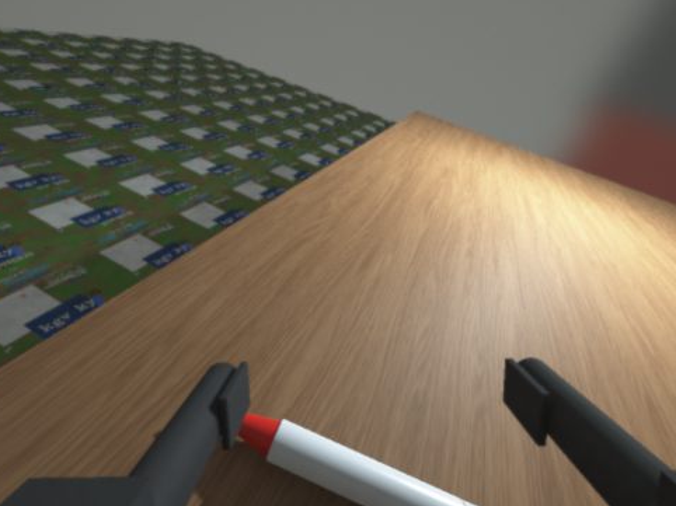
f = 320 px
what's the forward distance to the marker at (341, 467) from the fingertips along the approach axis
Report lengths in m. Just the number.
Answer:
0.026
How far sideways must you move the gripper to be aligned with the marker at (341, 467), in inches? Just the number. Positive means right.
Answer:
-0.4
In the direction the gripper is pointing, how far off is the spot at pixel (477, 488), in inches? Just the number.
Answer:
1.8
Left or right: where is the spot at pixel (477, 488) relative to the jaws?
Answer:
right
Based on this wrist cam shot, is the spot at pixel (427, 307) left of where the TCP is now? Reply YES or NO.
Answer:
NO.
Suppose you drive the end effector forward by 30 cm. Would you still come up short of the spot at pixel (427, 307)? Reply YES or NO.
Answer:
NO.
